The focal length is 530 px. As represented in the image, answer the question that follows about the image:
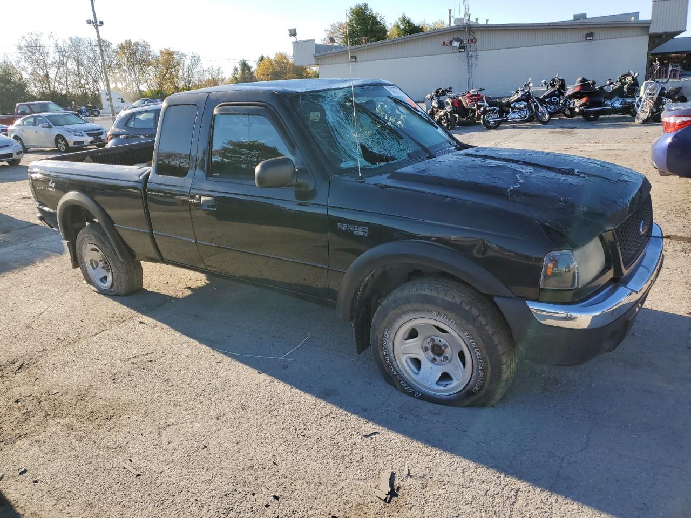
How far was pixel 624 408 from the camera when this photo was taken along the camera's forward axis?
3.12 m

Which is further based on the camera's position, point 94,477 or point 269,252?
point 269,252

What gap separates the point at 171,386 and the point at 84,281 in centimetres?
289

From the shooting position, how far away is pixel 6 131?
2286 cm

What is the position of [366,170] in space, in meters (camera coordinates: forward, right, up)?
(3.50, 0.14, 0.59)

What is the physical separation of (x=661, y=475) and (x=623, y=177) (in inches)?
72.6

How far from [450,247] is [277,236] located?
1309 mm

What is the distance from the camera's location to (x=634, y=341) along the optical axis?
151 inches

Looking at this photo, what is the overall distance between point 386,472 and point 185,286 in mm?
3529

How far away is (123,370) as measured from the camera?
4.00 metres

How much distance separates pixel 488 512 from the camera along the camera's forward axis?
2.48 meters

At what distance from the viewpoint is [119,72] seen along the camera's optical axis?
7850cm

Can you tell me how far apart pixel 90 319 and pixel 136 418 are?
1928 mm

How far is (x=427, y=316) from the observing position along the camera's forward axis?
3090 millimetres

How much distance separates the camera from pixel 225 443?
309 cm

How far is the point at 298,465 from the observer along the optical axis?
9.45 ft

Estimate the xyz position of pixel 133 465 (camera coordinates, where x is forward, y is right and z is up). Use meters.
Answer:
(2.98, -1.20, -1.17)

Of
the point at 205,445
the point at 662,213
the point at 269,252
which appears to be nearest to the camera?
the point at 205,445

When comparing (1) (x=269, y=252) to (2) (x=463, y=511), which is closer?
(2) (x=463, y=511)

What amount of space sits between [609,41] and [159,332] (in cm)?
2943

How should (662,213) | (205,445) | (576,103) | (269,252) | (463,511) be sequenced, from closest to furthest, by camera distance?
1. (463,511)
2. (205,445)
3. (269,252)
4. (662,213)
5. (576,103)

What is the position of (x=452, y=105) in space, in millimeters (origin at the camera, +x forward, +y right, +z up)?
(19109, 3871, 5576)

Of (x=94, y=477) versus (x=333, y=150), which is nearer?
(x=94, y=477)
